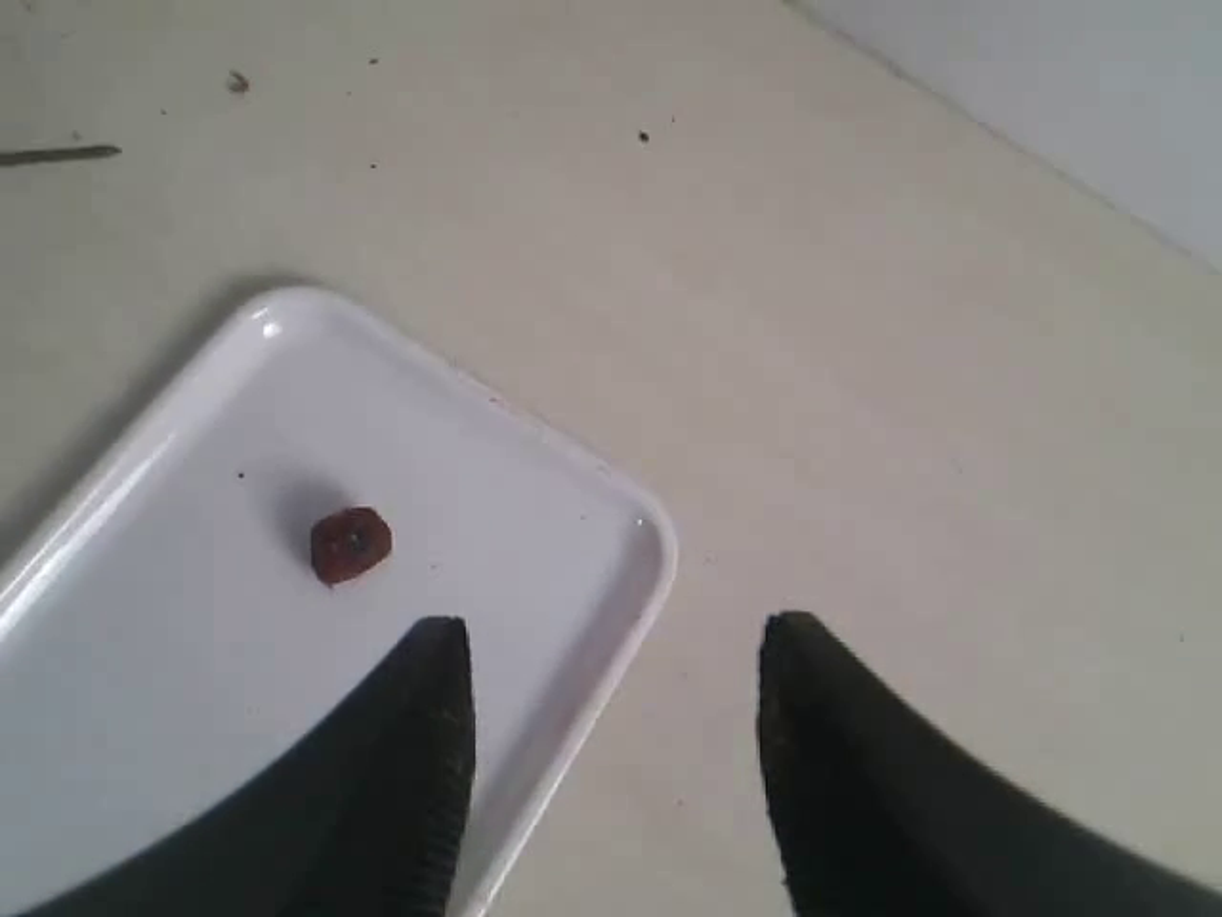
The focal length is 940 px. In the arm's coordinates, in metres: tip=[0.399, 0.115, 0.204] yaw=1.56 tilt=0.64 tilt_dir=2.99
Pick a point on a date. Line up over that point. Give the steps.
Date: at (350, 543)
Going straight down, the gripper lands at: (531, 687)
Error right in the image ~ -0.065 m
Error up in the image ~ 0.046 m
Image right, in the arm's axes = (cos(yaw), sin(yaw)) = (cos(1.56), sin(1.56)) = (0.011, 1.000)
Image up, in the arm's axes = (-sin(yaw), cos(yaw)) = (-1.000, 0.011)
Move = error right * image right + error up * image up = -0.065 * (0.011, 1.000) + 0.046 * (-1.000, 0.011) = (-0.047, -0.064) m
Goal = tip + move = (0.399, 0.115) + (-0.047, -0.064) = (0.352, 0.051) m
Length of the move = sqrt((-0.047)**2 + (-0.064)**2) = 0.079 m
Lined up already (within 0.02 m)? 0.079 >= 0.02, so no
